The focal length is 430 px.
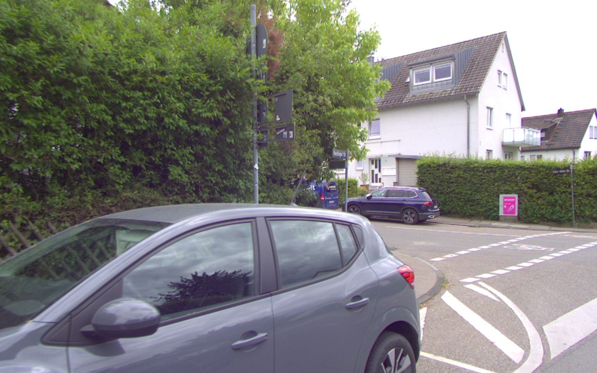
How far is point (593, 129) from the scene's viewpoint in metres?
51.9

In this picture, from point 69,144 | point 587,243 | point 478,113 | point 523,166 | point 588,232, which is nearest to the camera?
point 69,144

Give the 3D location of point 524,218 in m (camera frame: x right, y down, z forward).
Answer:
(10.67, 1.52, 21.61)

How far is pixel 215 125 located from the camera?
637 cm

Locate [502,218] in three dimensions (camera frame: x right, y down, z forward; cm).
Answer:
(976, 153, 2181)

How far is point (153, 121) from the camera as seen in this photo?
5.61 meters

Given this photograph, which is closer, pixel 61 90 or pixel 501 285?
pixel 61 90

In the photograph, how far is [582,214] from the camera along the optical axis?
21.2 metres

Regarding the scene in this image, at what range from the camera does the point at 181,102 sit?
5.65 m

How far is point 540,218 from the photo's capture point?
21.2m

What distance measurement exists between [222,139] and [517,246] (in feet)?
35.5

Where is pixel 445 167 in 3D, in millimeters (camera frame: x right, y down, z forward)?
(7545, -938, 23327)

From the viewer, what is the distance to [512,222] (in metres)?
21.0

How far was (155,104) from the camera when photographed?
18.2 feet

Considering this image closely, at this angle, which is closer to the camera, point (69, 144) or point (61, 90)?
point (61, 90)

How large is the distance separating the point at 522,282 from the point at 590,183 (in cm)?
1535

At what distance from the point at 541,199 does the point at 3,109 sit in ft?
72.9

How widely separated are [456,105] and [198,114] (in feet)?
85.8

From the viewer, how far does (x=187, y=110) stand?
19.1 feet

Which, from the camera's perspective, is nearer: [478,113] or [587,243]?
[587,243]

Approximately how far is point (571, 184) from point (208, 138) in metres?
20.7

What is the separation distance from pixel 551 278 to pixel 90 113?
8825 mm

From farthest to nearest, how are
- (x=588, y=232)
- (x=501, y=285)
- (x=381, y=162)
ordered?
(x=381, y=162), (x=588, y=232), (x=501, y=285)
